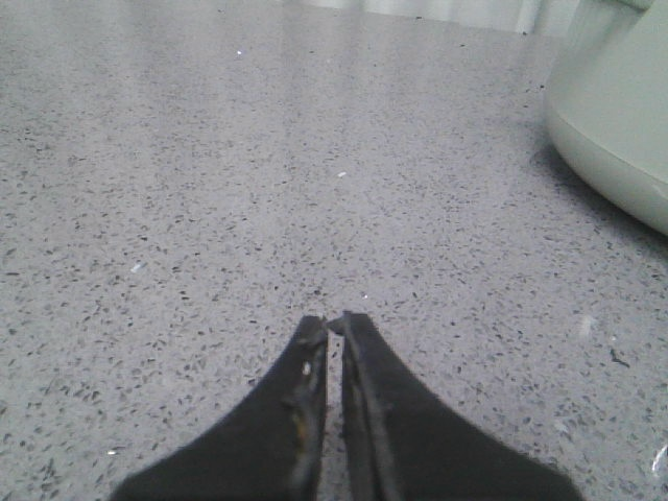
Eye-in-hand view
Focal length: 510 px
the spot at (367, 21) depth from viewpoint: 577 mm
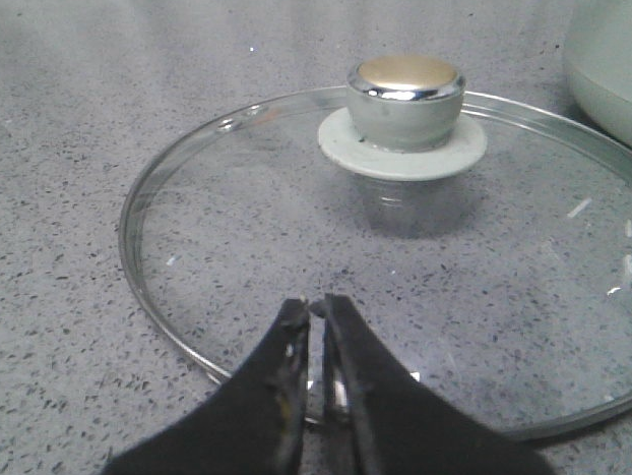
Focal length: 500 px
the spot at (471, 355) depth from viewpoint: 167 mm
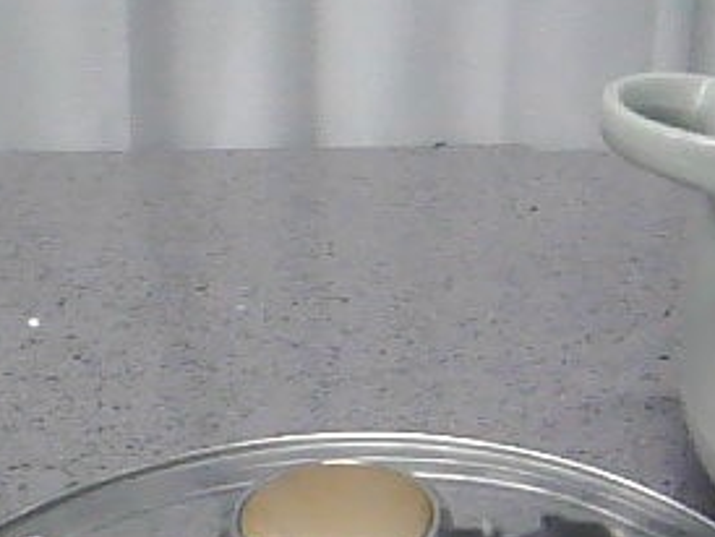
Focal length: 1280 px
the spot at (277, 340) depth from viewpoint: 486 mm
